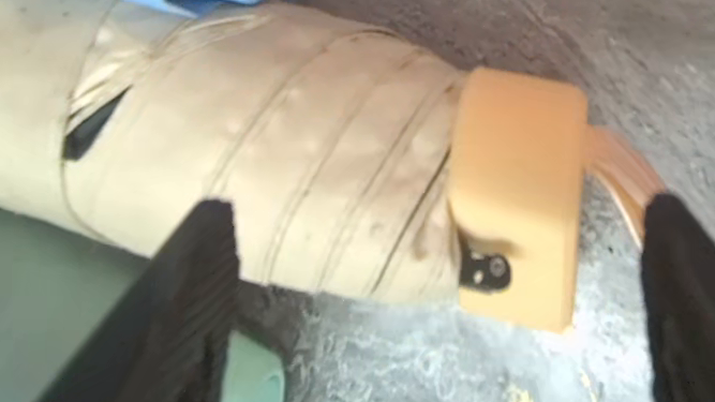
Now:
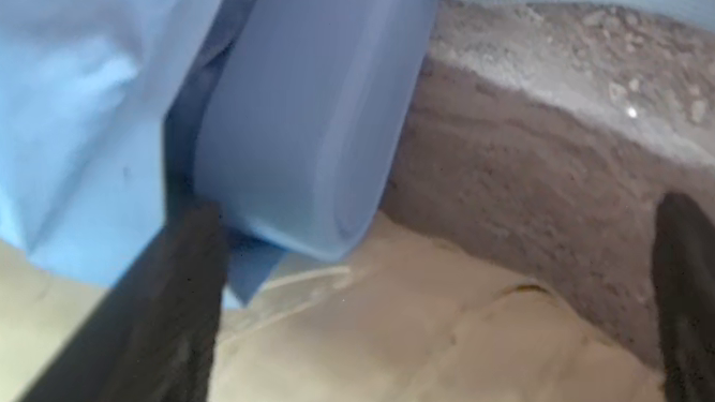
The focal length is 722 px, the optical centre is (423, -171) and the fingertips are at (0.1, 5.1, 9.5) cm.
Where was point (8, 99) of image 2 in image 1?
out of view
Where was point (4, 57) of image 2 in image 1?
out of view
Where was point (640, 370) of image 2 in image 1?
[458, 67]
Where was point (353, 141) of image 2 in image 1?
out of view
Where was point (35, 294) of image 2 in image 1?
[23, 49]
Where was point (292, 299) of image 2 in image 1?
[212, 34]
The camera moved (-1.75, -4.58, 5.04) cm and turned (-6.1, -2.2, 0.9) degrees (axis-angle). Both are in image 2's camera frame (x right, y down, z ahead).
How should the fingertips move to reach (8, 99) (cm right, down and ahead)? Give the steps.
In image 1: out of view, so can't triangulate
Depth by eye ≈ 11.1 cm
Right of the camera ≈ -6.4 cm
Down from the camera ≈ 3.9 cm
Offset = (right, down, depth) − fingertips = (-6.4, 3.9, 11.1) − (0.1, 5.1, 9.5) = (-6.5, -1.2, 1.6) cm
Would closing now pinch that exact spot? no
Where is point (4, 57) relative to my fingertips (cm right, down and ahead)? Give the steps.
In image 1: out of view, so can't triangulate
Depth by eye ≈ 11.3 cm
Right of the camera ≈ -6.6 cm
Down from the camera ≈ 3.3 cm
Offset = (right, down, depth) − fingertips = (-6.6, 3.3, 11.3) − (0.1, 5.1, 9.5) = (-6.7, -1.8, 1.8) cm
Would closing now pinch that exact spot? no
